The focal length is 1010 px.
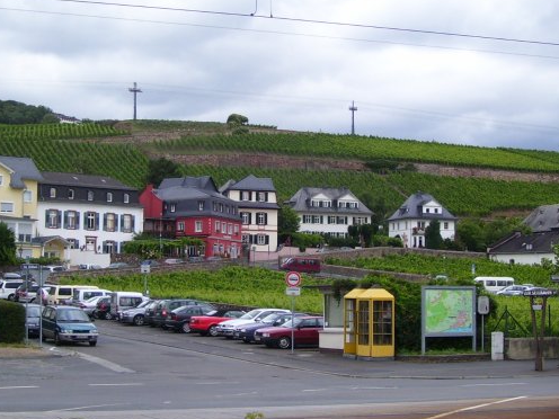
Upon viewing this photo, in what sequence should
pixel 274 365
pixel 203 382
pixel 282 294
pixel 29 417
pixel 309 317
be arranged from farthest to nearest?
1. pixel 282 294
2. pixel 309 317
3. pixel 274 365
4. pixel 203 382
5. pixel 29 417

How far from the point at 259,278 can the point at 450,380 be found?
46286mm

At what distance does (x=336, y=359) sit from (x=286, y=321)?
539cm

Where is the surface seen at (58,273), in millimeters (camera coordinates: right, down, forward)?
(-16405, 4712, 74658)

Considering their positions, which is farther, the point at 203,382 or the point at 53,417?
the point at 203,382

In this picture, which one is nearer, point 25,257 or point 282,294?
point 25,257

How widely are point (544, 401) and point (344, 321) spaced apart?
17.6m

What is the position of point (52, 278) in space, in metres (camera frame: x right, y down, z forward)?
(-16.17, 4.93, 71.79)

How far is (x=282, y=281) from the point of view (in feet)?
253

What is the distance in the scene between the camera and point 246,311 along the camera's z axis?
52.8 m

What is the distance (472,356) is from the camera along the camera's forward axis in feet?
127

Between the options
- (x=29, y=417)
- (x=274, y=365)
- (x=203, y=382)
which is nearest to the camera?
(x=29, y=417)

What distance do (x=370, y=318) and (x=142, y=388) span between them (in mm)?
13851

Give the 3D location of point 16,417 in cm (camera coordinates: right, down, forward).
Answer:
(-460, 364, 1769)

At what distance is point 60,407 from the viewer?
20.4 metres

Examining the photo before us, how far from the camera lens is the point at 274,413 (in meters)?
19.1

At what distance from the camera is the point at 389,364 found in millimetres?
37028

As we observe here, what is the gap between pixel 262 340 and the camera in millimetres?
43299

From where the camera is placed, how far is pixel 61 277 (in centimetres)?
7223

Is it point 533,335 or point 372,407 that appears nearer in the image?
point 372,407

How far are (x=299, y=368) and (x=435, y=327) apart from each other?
6330mm

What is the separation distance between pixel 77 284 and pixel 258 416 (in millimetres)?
63406

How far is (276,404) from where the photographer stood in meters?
21.7
